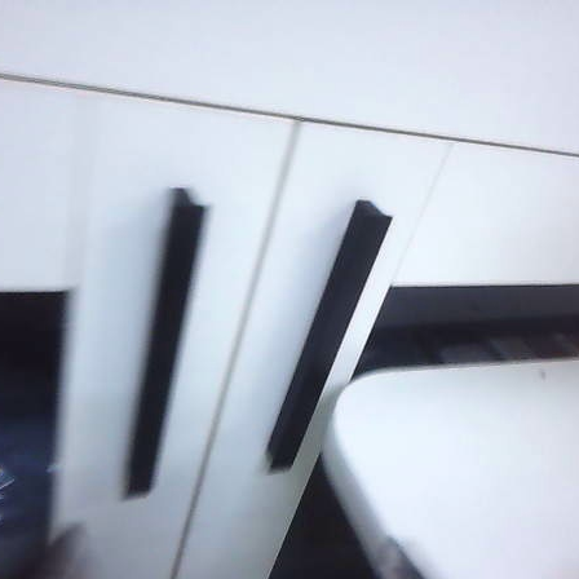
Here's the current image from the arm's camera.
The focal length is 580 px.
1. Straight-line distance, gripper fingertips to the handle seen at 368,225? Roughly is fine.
15 cm.
